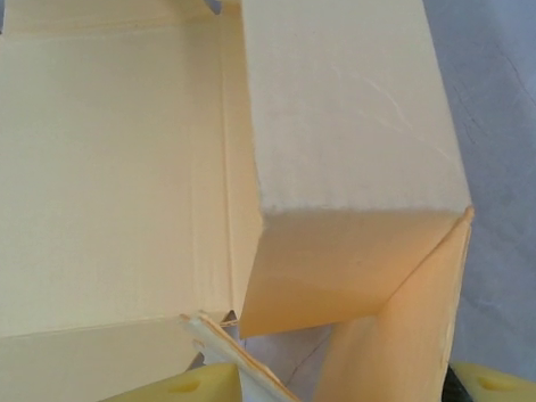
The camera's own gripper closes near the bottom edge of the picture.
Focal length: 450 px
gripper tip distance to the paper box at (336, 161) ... 0.048m.
